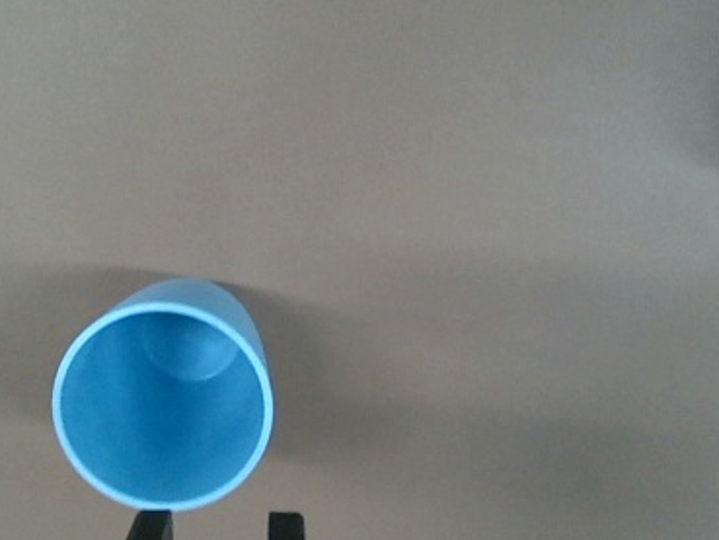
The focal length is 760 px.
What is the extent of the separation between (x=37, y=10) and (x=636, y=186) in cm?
29.0

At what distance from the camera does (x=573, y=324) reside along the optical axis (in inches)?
15.21

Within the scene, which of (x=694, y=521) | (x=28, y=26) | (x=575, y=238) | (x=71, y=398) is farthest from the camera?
(x=694, y=521)

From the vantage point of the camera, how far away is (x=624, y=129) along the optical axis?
37.1cm

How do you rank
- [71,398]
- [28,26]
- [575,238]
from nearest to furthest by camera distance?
[71,398]
[28,26]
[575,238]

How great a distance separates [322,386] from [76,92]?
0.18 metres

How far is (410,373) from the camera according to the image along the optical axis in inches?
14.98

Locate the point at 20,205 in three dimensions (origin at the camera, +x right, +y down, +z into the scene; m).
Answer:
(-0.160, -0.031, 0.341)

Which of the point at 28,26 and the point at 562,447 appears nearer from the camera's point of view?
the point at 28,26

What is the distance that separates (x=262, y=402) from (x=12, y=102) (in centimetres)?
18.2

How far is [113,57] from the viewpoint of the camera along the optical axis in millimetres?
335

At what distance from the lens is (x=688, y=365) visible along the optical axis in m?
0.40

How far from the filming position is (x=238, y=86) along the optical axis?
0.34 metres

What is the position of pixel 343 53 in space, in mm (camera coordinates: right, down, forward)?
(-8, -99, 348)

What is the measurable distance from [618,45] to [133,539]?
1.037 feet

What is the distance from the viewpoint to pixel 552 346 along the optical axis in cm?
38.7

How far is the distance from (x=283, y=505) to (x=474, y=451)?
10.2 centimetres

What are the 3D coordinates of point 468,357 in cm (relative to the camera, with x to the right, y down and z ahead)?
(5.3, 4.4, 38.3)

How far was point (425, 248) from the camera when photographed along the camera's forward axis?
14.55 inches

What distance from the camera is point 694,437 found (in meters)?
0.41

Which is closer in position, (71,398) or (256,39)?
(71,398)

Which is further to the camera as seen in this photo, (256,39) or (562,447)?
(562,447)

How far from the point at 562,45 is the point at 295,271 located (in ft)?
0.53
